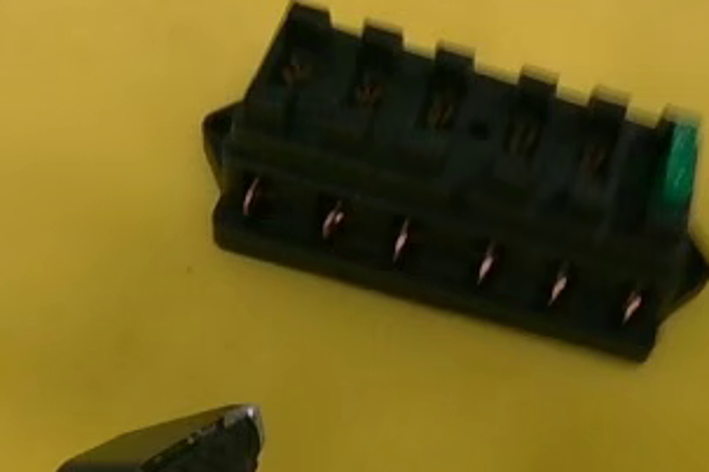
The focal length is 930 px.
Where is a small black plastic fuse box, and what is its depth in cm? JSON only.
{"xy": [389, 167], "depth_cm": 17.0}
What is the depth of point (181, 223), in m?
0.195
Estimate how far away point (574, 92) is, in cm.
22.7
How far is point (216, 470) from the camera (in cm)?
8.8
